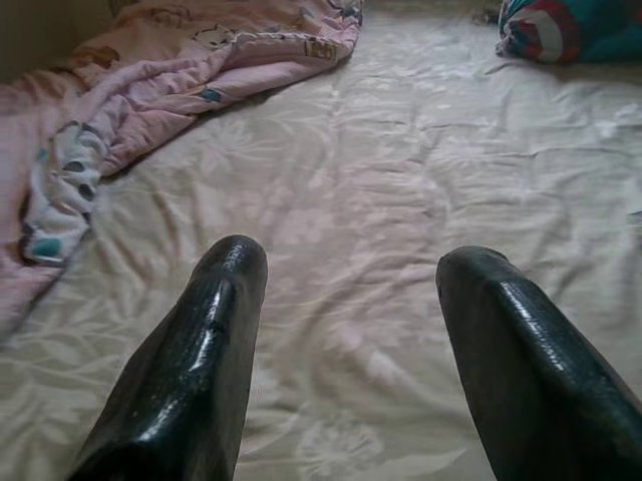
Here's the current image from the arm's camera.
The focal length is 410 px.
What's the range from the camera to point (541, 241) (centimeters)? roughly 44.8 cm
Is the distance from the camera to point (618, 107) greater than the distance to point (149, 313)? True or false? true
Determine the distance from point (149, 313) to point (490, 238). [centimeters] roughly 36.7 cm
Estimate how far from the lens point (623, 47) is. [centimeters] roughly 80.7 cm
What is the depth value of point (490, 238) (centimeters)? roughly 45.4 cm
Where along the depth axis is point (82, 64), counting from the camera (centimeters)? roughly 83.6 cm
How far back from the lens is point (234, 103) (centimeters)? roughly 72.8 cm
